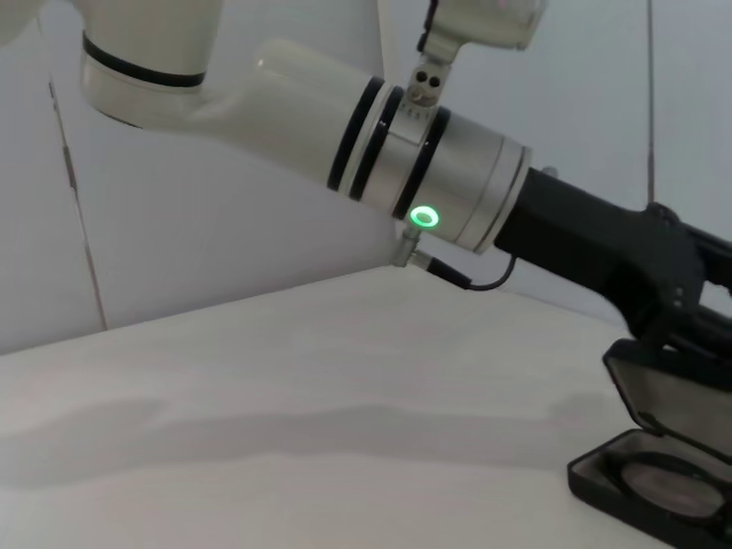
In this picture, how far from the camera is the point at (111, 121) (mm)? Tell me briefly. Estimated at 717 mm.
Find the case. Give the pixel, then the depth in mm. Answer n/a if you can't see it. (595, 486), 392 mm
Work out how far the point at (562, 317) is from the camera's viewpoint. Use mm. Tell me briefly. Roughly 680 mm from the viewpoint.
